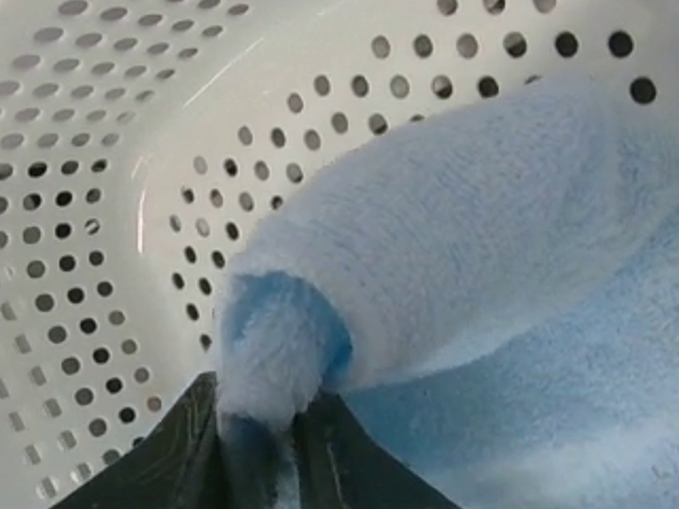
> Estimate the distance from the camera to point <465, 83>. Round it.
About 8 inches
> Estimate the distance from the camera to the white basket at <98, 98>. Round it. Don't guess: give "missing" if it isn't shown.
About 10 inches
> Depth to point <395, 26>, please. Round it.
About 9 inches
